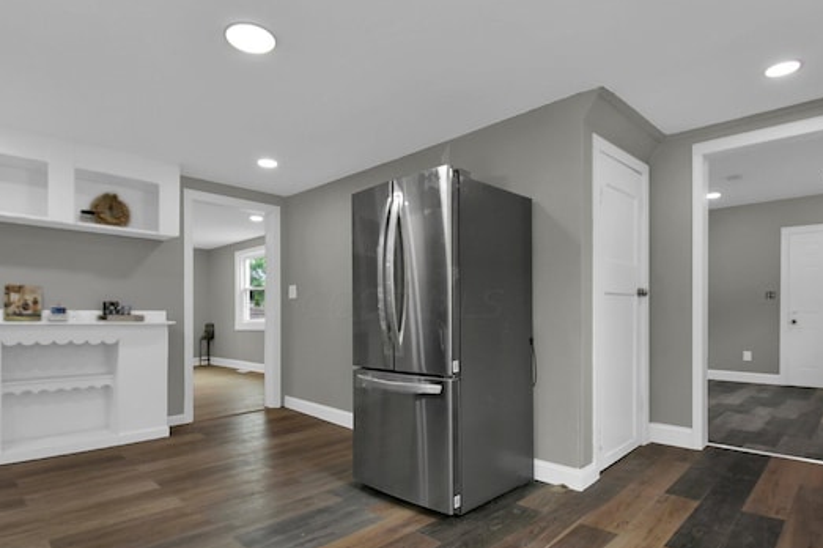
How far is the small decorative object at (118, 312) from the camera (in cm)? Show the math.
Edges: (98, 315), (145, 317)
True size ≈ 39.2 cm
Size in pixels = √((145 − 98)² + (317 − 315)²) = 47 px
Focal length ≈ 460 px
Distance from the camera = focal length × true size ÷ size in pixels = 460 × 39.2 ÷ 47 = 383.7 cm
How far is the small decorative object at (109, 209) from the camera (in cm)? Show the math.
Edges: (89, 208), (130, 209)
True size ≈ 34.0 cm
Size in pixels = √((130 − 89)² + (209 − 208)²) = 41 px
Distance from the camera = focal length × true size ÷ size in pixels = 460 × 34.0 ÷ 41 = 381.5 cm
